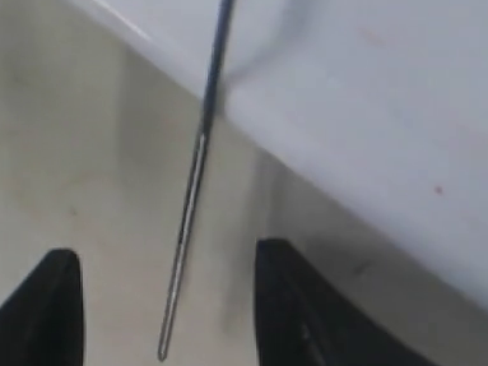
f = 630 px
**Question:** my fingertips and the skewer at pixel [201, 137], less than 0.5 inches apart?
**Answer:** no

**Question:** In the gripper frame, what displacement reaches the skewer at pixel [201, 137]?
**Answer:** 0.3 inches to the right, 1.0 inches up, 0.7 inches forward

